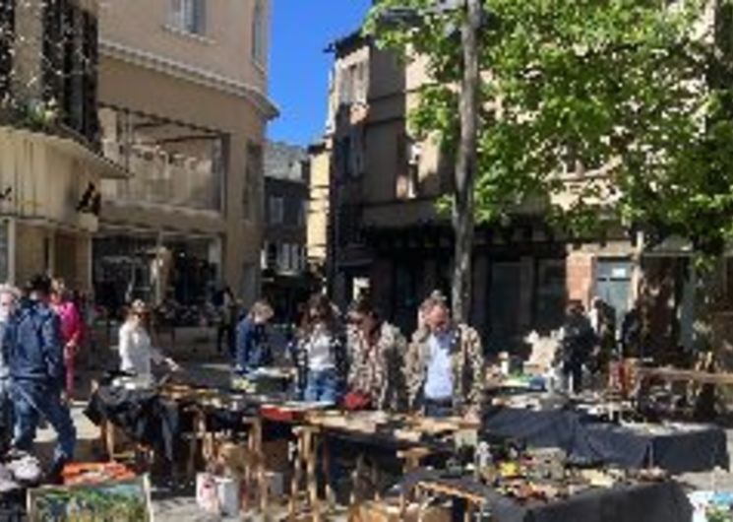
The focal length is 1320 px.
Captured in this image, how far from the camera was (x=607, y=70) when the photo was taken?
19016mm

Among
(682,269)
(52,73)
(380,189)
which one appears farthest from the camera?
(380,189)

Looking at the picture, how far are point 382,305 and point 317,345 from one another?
2642cm

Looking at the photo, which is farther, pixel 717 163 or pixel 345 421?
pixel 717 163

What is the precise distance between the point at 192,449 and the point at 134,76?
1766 cm

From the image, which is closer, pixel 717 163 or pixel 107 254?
pixel 717 163

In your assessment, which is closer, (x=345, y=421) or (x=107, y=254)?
(x=345, y=421)

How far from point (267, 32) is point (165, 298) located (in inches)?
305

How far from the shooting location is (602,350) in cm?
2541

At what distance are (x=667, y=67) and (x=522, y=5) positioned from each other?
2486mm

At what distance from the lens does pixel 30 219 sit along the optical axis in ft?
71.3

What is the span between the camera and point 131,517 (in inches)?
340

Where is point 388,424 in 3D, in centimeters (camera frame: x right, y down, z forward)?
(18, 137, 1102)

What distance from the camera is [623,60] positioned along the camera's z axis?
62.8 feet

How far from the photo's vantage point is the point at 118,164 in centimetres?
2770

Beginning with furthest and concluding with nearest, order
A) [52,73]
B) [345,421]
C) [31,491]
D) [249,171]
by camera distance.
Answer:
[249,171] → [52,73] → [345,421] → [31,491]

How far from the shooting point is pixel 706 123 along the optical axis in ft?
63.5

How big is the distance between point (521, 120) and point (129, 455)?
9433mm

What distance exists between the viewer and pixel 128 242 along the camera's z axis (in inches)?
1241

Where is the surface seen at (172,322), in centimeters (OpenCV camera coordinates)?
(-448, 142, 3044)

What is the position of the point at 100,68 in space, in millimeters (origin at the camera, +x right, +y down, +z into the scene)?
(-5721, -4142, 28359)

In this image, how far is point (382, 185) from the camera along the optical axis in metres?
39.8

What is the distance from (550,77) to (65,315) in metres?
7.66
